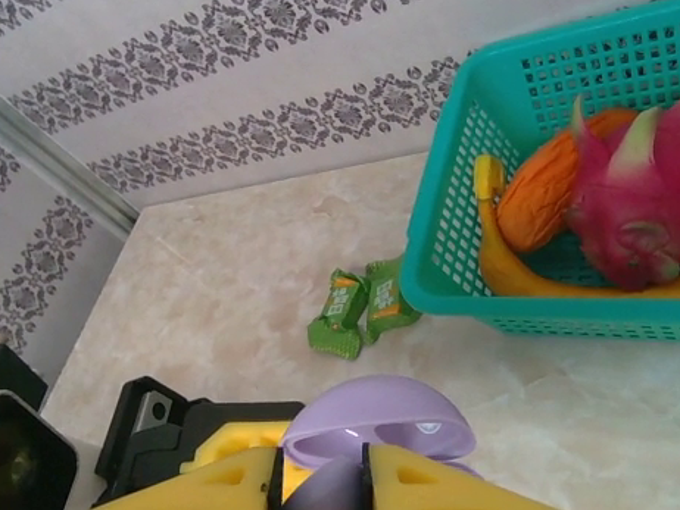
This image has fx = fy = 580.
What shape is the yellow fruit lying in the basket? Long and curved
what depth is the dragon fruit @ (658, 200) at 36.0 centimetres
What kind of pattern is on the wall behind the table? The wall has bands of dark, ornate floral designs on a pale background.
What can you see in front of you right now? A light marbled tabletop holds a teal plastic basket of fruit and two green wrapped items, with a purple rounded object by the yellow gripper fingers and a patterned wall behind.
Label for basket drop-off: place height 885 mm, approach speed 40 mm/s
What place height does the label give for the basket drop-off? The label gives a place height of 885 mm.
